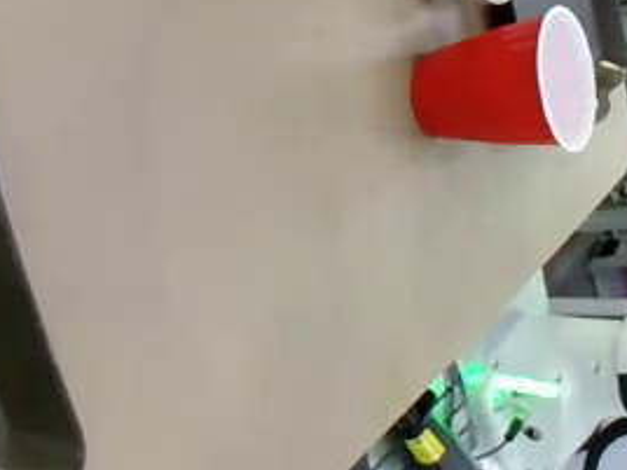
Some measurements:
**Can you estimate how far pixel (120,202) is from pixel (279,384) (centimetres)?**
14.8cm.

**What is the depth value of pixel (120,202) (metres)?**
0.386m.

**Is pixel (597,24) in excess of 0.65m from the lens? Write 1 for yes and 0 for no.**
1

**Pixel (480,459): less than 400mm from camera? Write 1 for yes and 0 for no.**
0

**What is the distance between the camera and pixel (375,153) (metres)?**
0.547m.

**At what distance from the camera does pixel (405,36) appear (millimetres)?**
576mm.

